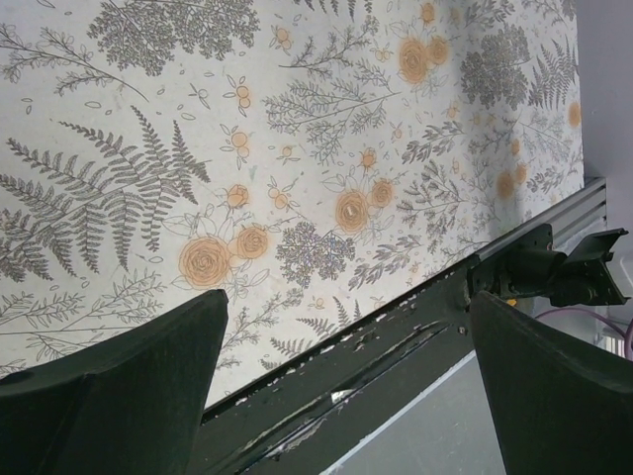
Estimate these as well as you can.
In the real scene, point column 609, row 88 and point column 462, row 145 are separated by 15.1 in, point to point.
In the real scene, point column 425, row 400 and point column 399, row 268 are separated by 6.8 in, point to point.
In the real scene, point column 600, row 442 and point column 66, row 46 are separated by 12.8 in, point to point.
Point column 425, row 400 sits 19.5 in from the camera.
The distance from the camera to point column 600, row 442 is 2.6 in.
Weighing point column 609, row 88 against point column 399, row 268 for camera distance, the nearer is point column 399, row 268.
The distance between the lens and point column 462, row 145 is 19.3 in.
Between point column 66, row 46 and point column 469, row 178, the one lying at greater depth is point column 469, row 178.
